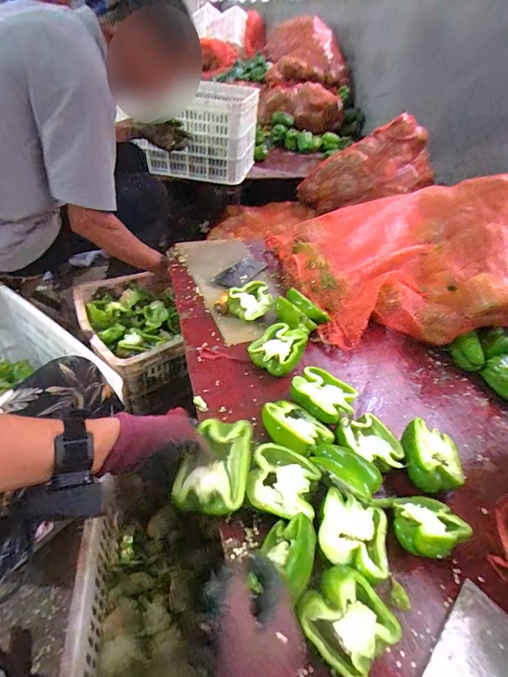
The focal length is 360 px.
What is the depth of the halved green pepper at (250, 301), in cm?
77.5
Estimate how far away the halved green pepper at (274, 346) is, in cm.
67.1
